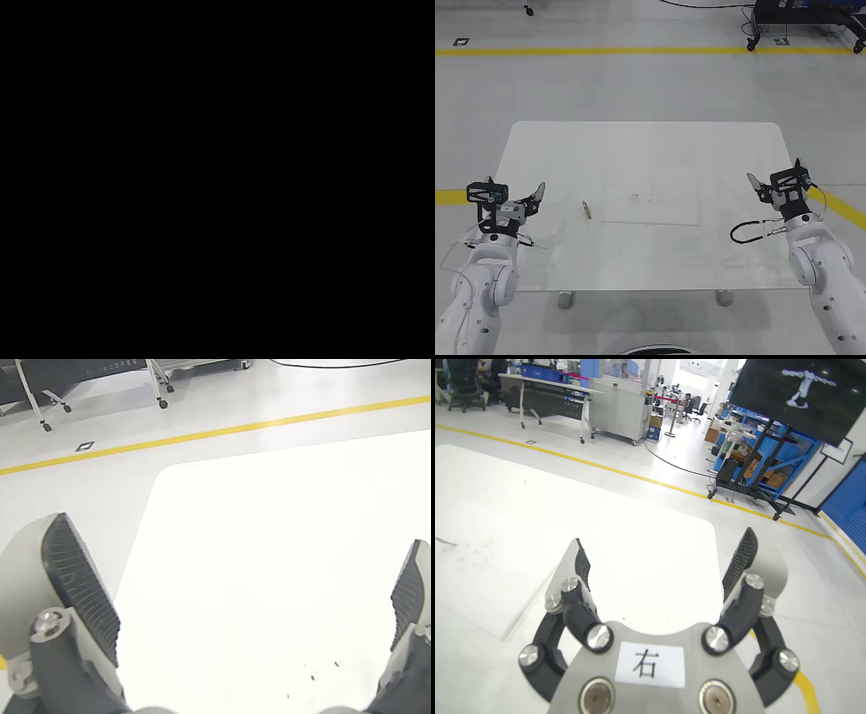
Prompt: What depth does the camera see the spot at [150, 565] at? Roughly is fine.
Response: Around 41 centimetres.

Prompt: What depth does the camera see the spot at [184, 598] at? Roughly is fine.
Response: Around 36 centimetres.

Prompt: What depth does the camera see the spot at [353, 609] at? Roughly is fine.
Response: Around 30 centimetres.

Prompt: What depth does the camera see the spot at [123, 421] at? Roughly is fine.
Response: Around 268 centimetres.

